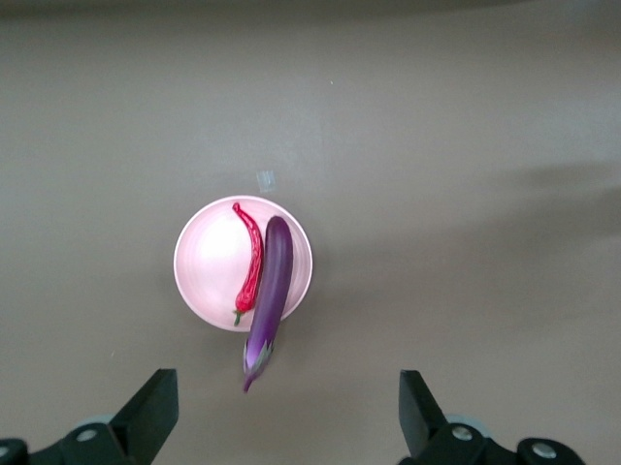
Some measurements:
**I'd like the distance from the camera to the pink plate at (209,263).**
55.7 centimetres

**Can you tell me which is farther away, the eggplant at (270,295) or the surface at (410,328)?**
the surface at (410,328)

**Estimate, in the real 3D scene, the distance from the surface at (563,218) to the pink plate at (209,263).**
56.7 centimetres

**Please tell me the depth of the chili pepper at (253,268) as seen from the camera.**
54.6 centimetres

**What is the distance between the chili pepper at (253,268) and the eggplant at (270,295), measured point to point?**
5.3 centimetres

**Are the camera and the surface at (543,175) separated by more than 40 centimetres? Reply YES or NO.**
YES

